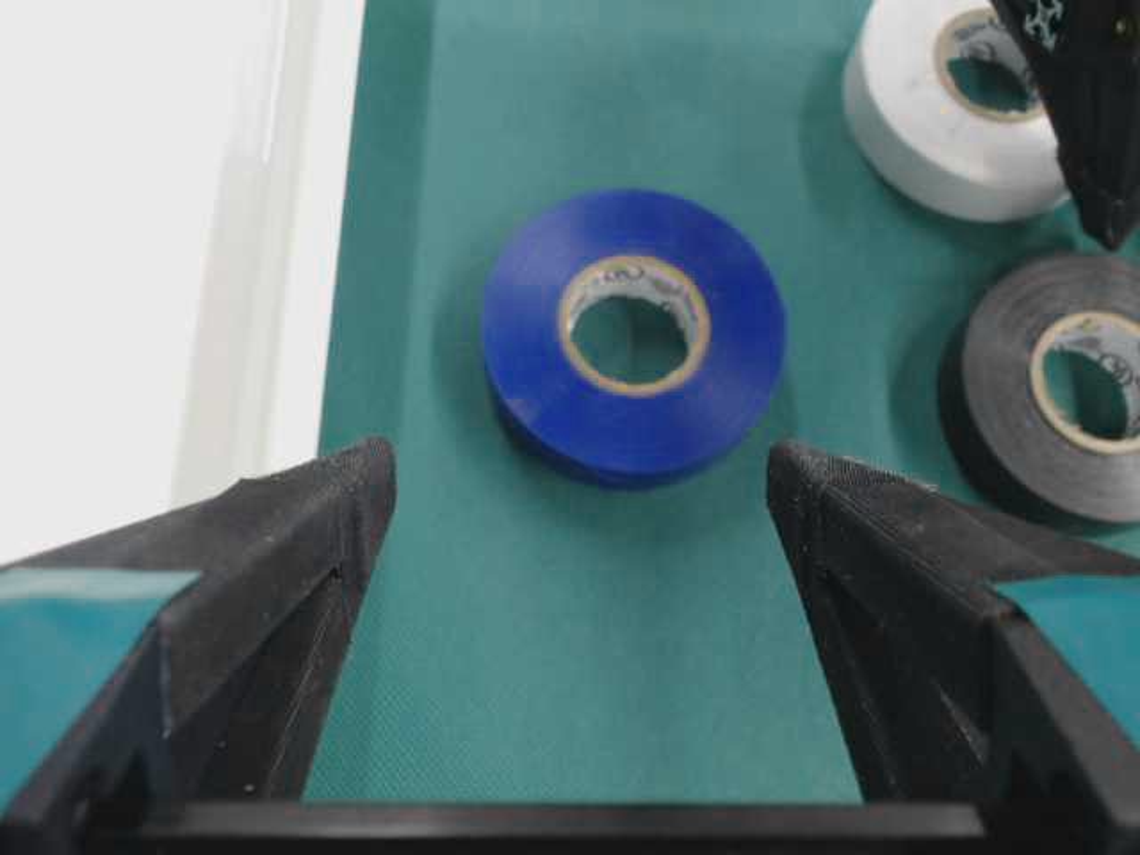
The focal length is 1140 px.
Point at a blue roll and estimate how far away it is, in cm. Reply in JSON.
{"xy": [654, 248], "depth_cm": 28.0}
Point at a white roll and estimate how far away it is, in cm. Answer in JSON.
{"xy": [980, 164], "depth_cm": 29.1}
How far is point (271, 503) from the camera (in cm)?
13.1
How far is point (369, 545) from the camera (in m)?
0.16
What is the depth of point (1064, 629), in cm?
8.8
